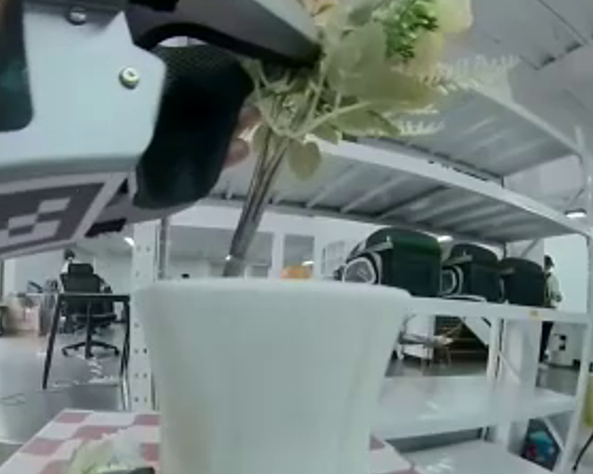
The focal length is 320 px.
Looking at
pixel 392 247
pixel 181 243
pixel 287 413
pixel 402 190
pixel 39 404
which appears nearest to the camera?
pixel 287 413

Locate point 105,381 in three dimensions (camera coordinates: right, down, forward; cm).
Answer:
(-149.0, 106.1, 204.2)

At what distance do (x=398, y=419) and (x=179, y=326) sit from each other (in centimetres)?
103.2

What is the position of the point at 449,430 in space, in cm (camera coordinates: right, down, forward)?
(52.8, 60.7, 88.5)

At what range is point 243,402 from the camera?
0.199ft

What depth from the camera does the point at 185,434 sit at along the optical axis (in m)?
0.064

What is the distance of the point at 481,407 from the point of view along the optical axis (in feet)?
3.453

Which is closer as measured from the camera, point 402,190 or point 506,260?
point 402,190

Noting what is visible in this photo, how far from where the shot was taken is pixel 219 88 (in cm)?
14.4

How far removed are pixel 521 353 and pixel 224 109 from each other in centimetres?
213.5

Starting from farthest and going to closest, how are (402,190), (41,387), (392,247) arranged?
(41,387), (402,190), (392,247)

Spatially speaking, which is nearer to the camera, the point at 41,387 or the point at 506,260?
the point at 506,260

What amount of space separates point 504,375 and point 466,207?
112.7 centimetres

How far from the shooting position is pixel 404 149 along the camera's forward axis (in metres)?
1.757

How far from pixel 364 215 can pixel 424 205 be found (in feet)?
1.056

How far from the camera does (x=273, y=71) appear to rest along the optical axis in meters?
0.162

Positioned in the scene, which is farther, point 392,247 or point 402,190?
point 402,190

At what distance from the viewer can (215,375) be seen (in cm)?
6.2

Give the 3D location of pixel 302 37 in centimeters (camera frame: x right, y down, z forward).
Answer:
(0.4, -9.6, 15.0)

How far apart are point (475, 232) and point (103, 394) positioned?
255.7cm

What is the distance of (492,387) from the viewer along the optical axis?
1.403 meters

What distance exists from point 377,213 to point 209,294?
5.137 feet

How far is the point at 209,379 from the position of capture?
0.062m
